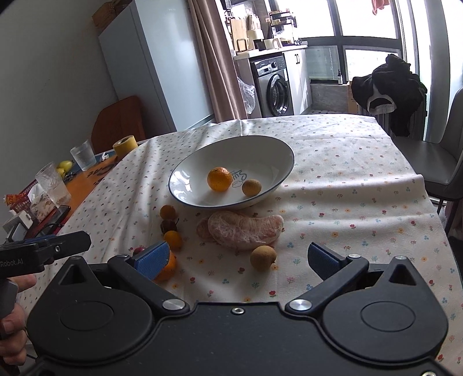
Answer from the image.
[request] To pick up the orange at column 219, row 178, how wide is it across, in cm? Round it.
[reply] Looks like 4 centimeters.
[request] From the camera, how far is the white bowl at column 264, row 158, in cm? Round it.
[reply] Maybe 37 centimeters.
